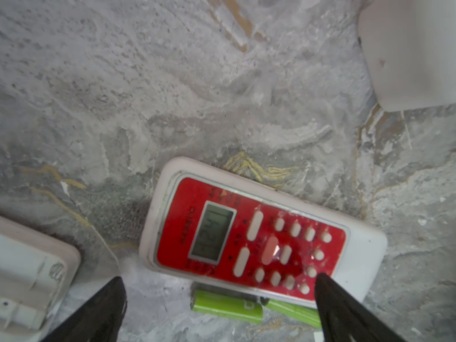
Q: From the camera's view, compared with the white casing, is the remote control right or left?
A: right
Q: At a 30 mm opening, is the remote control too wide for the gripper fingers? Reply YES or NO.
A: YES
